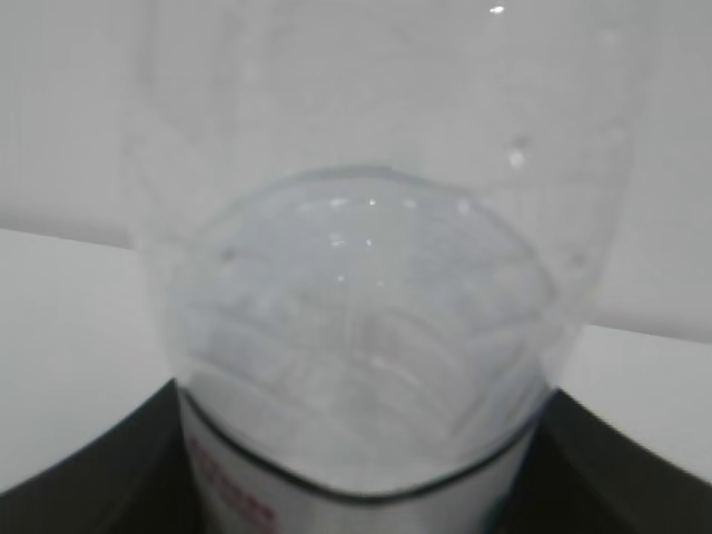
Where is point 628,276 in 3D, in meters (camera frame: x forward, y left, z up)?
(0.344, -0.169, -0.019)

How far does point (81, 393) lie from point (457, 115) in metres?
0.247

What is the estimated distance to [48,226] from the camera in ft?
1.285

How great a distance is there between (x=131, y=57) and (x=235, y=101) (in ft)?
0.207

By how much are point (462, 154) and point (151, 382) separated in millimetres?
212

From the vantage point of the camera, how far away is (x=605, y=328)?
34.8 centimetres

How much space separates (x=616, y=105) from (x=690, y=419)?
0.563ft

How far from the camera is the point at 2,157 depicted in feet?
1.190

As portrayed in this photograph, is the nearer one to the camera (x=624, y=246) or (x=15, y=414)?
(x=15, y=414)

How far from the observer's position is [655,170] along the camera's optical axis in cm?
30.7

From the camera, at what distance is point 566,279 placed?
34.0cm

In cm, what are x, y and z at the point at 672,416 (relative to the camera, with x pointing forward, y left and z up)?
(29.2, -16.6, -9.0)

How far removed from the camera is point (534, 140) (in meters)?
0.313

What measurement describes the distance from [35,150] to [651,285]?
0.403m

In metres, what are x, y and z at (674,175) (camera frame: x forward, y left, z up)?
(0.306, -0.176, 0.040)

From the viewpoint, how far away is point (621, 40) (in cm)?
28.1

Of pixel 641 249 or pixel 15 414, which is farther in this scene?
pixel 641 249

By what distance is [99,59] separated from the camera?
320 mm

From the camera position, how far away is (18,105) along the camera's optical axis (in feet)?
1.120

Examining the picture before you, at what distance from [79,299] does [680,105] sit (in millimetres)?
354
